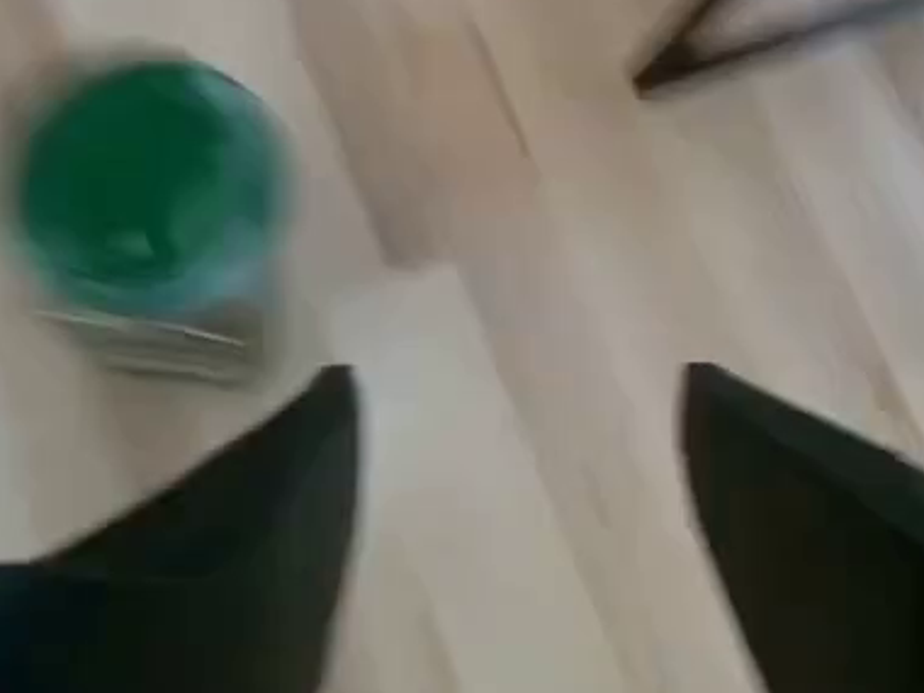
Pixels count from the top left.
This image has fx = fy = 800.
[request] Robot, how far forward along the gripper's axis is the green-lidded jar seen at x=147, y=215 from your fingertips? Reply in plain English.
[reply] 2.2 centimeters or so.
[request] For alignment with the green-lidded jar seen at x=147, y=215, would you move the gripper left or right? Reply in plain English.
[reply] That's left.
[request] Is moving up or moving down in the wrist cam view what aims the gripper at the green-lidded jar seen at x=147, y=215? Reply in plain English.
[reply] Up, in the image.
